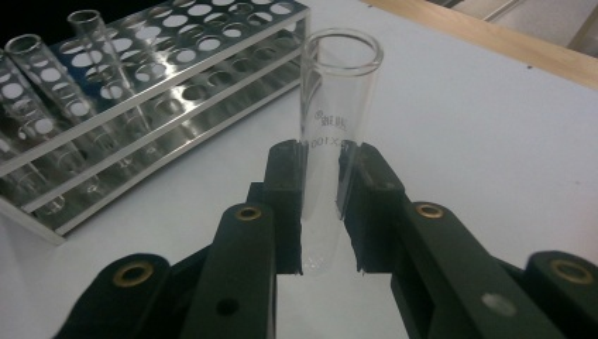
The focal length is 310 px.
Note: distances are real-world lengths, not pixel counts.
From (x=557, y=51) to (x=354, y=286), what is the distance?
380 millimetres

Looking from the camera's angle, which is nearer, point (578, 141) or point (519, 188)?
point (519, 188)

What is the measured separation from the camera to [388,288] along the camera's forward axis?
0.18 m

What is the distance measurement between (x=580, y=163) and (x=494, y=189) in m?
0.08

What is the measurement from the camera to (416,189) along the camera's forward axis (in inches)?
8.71

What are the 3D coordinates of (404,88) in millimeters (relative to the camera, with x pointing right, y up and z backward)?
(101, 77, -292)

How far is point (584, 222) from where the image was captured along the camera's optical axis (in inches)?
7.90

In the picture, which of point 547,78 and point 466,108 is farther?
point 547,78

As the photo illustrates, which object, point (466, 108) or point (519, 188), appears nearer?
point (519, 188)

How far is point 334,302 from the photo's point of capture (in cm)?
17.7

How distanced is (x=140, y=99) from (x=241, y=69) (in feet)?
0.28

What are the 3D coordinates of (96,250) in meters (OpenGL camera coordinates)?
(-0.134, -0.054, -0.202)

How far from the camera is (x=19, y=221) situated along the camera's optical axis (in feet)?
0.57

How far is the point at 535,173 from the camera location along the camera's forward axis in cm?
22.6

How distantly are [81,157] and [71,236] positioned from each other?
0.192 ft

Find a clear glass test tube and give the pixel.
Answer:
[336, 127]

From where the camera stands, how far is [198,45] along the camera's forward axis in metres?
0.21

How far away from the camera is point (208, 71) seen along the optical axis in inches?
9.42
